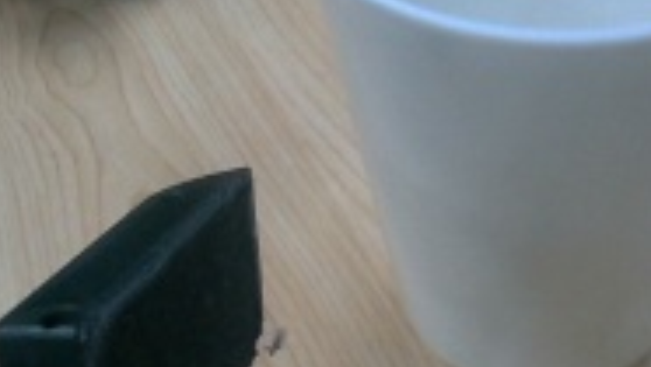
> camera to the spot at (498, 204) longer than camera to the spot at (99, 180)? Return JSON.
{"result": false}
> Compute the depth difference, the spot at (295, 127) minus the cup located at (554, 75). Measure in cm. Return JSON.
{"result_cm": 13.9}
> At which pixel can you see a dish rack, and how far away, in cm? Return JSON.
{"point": null, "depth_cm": null}
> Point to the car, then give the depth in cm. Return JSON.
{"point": null, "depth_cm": null}
